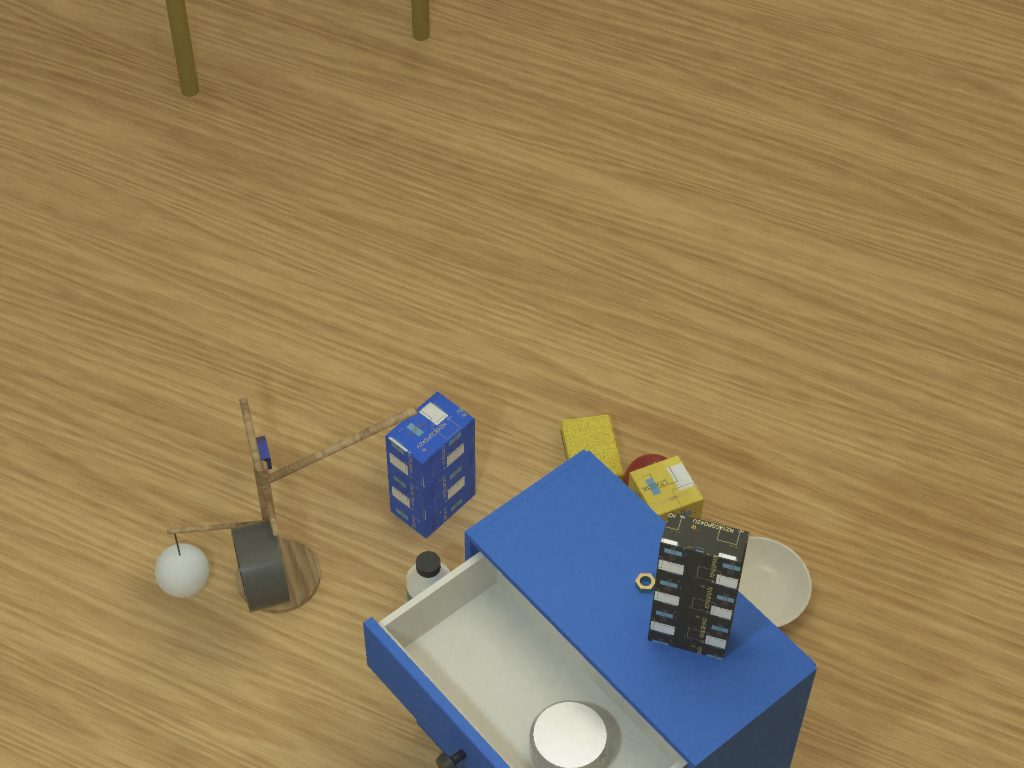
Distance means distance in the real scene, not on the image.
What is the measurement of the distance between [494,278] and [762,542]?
581mm

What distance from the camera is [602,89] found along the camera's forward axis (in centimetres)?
297.8

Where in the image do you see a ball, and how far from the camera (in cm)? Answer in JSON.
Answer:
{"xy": [182, 570], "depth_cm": 231.5}

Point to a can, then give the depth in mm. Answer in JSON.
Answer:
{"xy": [569, 737], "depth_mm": 2003}

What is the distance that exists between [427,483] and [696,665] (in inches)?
20.34

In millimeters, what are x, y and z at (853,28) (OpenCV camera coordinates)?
(551, -573, 3071)

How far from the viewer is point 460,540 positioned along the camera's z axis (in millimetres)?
2458

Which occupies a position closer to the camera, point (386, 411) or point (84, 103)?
point (386, 411)

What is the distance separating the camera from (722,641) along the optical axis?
1.96m

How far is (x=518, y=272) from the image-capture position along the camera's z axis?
2.74m

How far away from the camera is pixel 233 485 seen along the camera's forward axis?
2508 millimetres

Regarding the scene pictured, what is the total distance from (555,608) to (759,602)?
464mm

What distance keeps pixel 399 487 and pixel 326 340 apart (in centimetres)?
33.1

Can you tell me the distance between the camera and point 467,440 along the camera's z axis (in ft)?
7.84

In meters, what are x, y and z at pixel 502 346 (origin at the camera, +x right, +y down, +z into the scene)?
(-0.013, -0.052, 2.658)

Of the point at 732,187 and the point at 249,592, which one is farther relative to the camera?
the point at 732,187

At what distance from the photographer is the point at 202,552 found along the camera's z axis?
2.35 m

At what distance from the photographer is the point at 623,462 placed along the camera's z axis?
8.324 ft

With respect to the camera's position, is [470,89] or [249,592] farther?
[470,89]
